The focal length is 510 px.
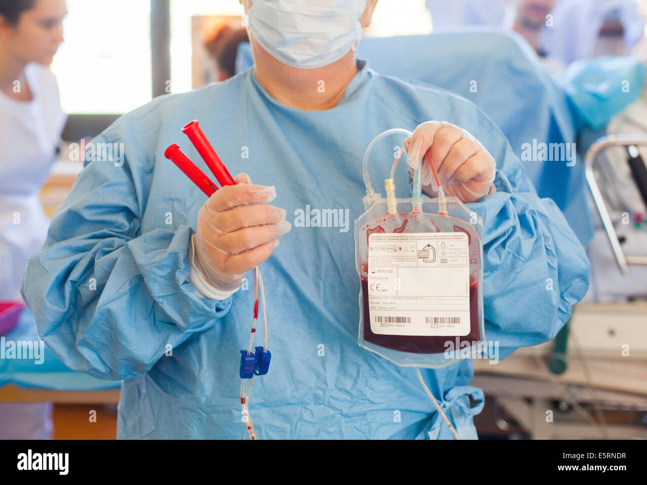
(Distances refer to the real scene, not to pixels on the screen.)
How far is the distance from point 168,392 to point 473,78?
1.03m

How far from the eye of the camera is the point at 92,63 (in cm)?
176

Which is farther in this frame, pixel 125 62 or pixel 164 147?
pixel 125 62

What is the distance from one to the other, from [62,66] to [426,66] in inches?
50.0

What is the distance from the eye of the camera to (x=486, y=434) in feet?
6.72

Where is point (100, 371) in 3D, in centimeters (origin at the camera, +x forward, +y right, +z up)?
(73, -32, -18)

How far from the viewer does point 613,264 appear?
1.35m

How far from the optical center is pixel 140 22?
1705 mm

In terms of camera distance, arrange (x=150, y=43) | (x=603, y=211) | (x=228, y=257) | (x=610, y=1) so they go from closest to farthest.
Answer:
(x=228, y=257) → (x=603, y=211) → (x=150, y=43) → (x=610, y=1)

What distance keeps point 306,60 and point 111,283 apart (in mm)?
429

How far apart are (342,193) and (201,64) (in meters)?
1.16

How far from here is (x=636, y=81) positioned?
4.64ft

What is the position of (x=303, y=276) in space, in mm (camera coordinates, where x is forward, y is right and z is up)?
(768, -30, -51)

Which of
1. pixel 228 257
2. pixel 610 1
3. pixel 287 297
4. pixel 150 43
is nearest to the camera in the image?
pixel 228 257

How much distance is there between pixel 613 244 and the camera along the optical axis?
1.23 m

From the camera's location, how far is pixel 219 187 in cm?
67

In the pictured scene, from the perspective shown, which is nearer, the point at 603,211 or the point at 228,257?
the point at 228,257

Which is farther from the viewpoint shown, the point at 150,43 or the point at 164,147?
the point at 150,43

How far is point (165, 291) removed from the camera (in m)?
0.66

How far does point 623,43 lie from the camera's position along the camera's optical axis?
8.37 ft

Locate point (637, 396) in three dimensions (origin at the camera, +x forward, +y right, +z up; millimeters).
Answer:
(1272, 776, -382)

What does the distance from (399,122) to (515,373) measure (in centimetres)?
81

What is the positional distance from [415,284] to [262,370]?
23 cm
